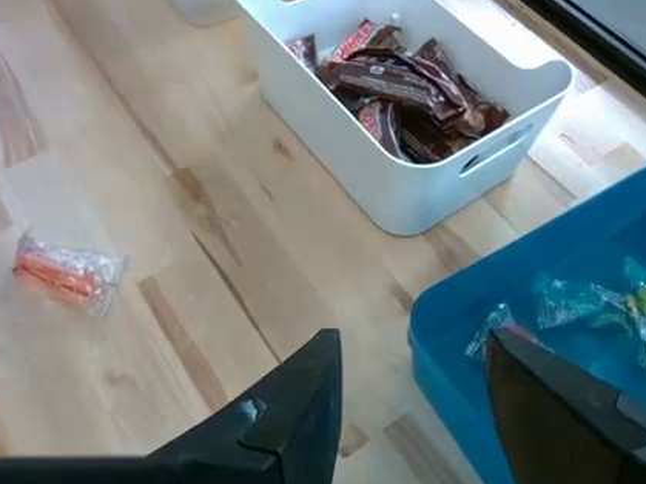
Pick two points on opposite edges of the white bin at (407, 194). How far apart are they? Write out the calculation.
True size ≈ 19.7 cm
Edge pixels: (246, 34), (517, 166)
Apparent size = √((517 - 246)² + (166 - 34)²) = 301 px
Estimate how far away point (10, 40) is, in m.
0.390
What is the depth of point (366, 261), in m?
0.318
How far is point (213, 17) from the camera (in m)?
0.415
